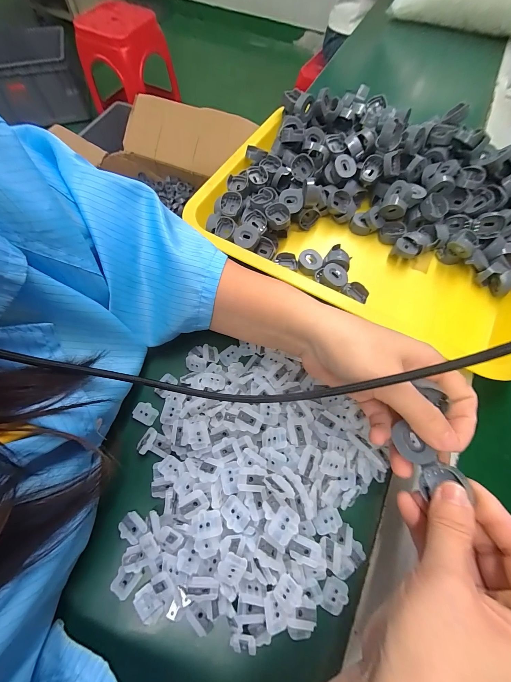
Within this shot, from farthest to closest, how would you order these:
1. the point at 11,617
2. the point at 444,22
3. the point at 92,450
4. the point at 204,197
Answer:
the point at 444,22 → the point at 204,197 → the point at 92,450 → the point at 11,617

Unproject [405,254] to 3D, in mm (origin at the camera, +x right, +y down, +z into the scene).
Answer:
(167, -96, 307)

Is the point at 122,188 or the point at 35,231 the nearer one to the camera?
the point at 35,231

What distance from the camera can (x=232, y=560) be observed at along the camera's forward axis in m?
0.176

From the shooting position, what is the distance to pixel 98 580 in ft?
0.658

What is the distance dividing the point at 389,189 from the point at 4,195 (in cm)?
35.2

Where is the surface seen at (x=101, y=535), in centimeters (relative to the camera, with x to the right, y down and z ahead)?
(-12.7, 16.1, 21.2)

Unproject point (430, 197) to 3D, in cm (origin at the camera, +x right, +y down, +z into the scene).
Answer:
(19.5, -15.9, 31.0)

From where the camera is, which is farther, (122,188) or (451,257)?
(451,257)

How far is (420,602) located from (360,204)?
384mm

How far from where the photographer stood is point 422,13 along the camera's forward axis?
0.578 m

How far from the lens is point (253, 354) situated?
0.271 metres

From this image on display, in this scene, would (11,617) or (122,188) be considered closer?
(11,617)

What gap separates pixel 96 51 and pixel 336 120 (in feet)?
5.603

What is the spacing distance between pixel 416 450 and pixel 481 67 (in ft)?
2.574

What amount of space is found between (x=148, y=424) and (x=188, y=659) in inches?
6.73

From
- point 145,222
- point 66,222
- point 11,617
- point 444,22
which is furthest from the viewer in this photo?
point 444,22

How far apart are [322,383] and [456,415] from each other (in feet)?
0.305

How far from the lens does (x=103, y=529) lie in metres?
0.214

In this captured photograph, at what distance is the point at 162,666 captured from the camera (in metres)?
0.181

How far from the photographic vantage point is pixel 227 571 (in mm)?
175

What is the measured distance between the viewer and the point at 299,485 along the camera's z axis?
18.7cm

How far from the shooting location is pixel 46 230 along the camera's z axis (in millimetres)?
161
